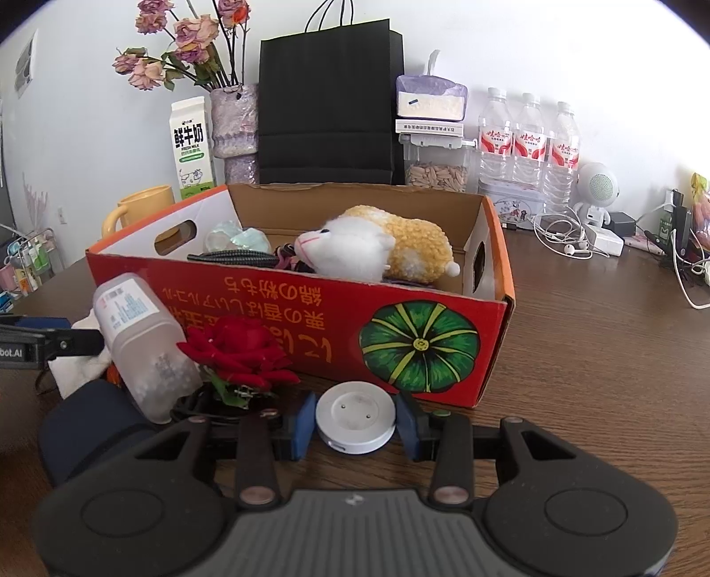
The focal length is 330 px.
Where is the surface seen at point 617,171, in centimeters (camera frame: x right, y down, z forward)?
(49.0, -27.9, 42.5)

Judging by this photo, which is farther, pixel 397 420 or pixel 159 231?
pixel 159 231

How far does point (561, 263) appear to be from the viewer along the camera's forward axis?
34.4 centimetres

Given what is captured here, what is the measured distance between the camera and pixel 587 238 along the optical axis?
15.66 inches

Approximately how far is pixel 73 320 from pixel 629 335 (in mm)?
550

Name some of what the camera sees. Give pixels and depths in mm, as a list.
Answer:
- red artificial rose [239,350]: 148 mm
- round white disc [355,417]: 129 mm

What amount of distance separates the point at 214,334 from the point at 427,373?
109 millimetres

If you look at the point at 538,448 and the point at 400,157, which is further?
the point at 400,157

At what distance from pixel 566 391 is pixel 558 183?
0.445m

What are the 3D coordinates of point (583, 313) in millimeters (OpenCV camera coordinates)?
(211, -7, 254)

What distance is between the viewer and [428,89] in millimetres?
381

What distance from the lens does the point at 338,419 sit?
0.420ft

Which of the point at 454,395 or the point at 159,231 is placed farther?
the point at 159,231

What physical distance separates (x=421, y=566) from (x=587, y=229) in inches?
20.90

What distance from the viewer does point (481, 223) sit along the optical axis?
284 mm

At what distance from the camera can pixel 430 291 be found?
139 millimetres

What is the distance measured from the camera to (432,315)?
5.68 inches

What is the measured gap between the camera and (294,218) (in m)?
0.387
